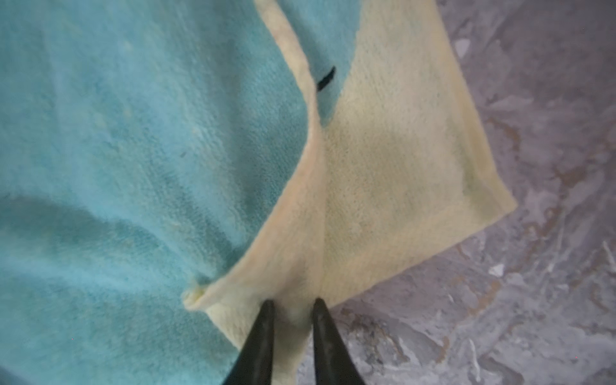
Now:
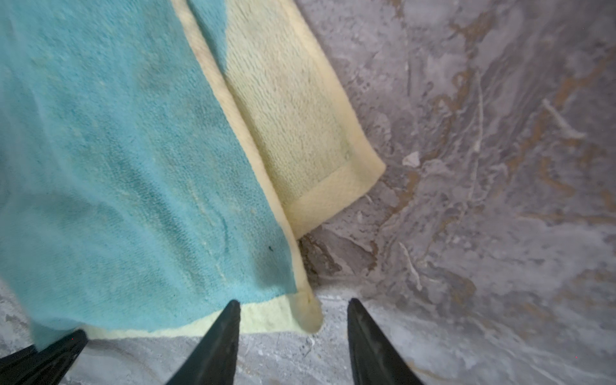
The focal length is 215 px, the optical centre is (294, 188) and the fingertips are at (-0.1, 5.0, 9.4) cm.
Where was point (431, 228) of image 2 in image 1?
[500, 329]
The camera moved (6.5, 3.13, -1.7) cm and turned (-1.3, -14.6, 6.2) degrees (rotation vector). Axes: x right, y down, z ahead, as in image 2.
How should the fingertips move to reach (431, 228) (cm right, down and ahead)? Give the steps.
Same point in image 1: (500, 329)
Lens distortion: small
Corrected for the turn = (500, 329) rotated by (1.3, 14.6, -6.2) degrees = (660, 340)
Shift in x = 660 - 431 = 229 px
Pixels from centre = 660 - 294 = 366 px
Depth = (focal length × move right - pixels from centre × move ahead) / shift = (215 × 6.5 - 366 × (-1.7)) / 229 = (1397.5 - (-622.2)) / 229 = 2019.7 / 229 = 8.8 cm
Right of the camera ≈ 5.7 cm
Down from the camera ≈ 1.5 cm
From the fingertips = (right, down, depth) - fingertips = (5.7, 1.5, 8.8) - (-0.1, 5.0, 9.4) = (5.8, -3.5, -0.6) cm
If I closed now, would that point be between the fingertips? no
